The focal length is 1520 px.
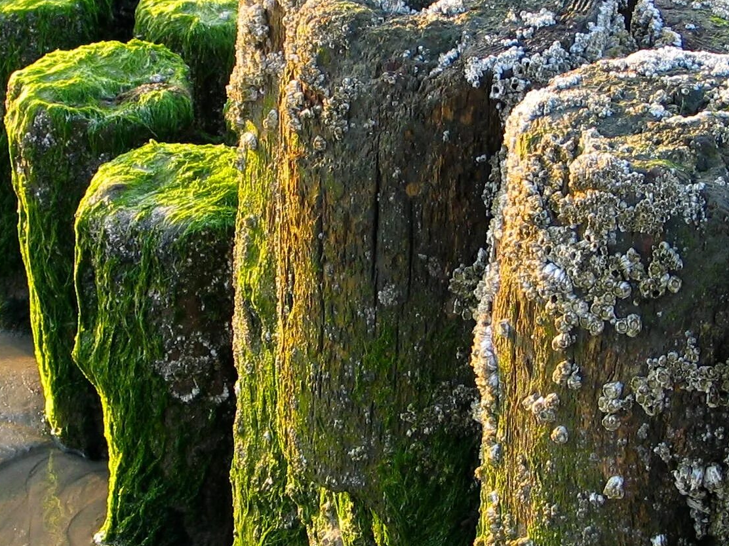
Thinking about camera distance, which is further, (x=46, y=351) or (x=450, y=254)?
(x=46, y=351)

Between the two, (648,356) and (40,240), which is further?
(40,240)

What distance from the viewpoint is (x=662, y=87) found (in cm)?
191

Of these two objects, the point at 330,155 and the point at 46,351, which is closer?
the point at 330,155

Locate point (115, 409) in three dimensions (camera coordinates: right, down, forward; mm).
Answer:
(-544, 299, 3349)

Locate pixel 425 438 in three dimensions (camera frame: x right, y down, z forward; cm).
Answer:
(9, 25, 228)

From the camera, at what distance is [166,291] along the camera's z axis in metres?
3.15

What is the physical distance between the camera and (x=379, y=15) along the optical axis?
213 centimetres

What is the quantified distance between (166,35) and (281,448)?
4.56 ft

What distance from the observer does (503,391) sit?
1966 millimetres

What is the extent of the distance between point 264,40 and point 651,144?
94 centimetres

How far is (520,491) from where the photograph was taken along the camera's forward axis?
1951mm

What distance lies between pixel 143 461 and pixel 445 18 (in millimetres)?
1623

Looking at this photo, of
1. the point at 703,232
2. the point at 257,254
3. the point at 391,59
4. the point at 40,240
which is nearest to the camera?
the point at 703,232

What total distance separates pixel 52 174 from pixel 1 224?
66cm

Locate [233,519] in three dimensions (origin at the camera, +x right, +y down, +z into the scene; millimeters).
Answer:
(-291, 547, 3394)

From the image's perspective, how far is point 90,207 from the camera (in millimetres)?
3242

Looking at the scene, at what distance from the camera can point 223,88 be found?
3.64 metres

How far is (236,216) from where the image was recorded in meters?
3.03

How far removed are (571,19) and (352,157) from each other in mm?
363

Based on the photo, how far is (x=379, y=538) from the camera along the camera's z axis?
93.9 inches

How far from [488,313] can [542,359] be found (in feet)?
0.62

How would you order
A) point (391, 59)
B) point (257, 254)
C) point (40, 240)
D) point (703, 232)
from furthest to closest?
point (40, 240) → point (257, 254) → point (391, 59) → point (703, 232)
